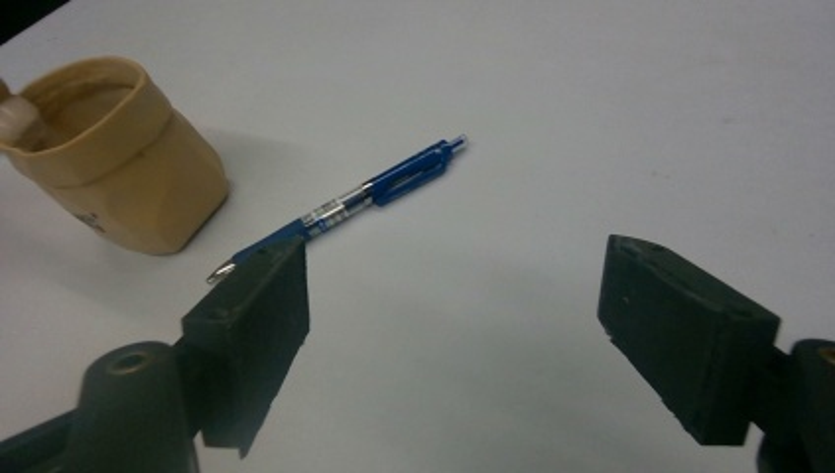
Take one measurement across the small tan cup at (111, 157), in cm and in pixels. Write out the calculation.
True size ~ 6.8 cm
Edges: (67, 210), (164, 97)
Size in the image = sqrt((164 - 67)**2 + (210 - 97)**2) = 149 px
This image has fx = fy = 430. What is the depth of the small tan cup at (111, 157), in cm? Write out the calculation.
Depth = focal length * true size / size in the image = 430 * 6.8 / 149 = 19.6 cm
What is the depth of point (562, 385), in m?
0.155
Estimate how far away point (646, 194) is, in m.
0.195
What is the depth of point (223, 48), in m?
0.359
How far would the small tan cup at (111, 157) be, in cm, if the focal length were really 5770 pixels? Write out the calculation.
Depth = focal length * true size / size in the image = 5770 * 6.8 / 149 = 263.3 cm
